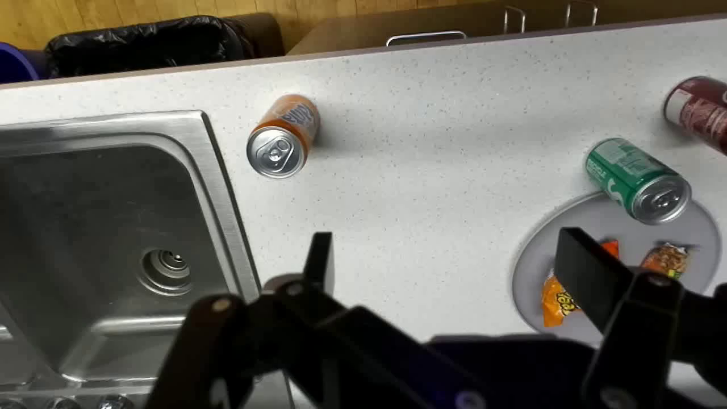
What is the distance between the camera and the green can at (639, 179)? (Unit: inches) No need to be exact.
16 inches, roughly.

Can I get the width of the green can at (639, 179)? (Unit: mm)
Close to 56 millimetres.

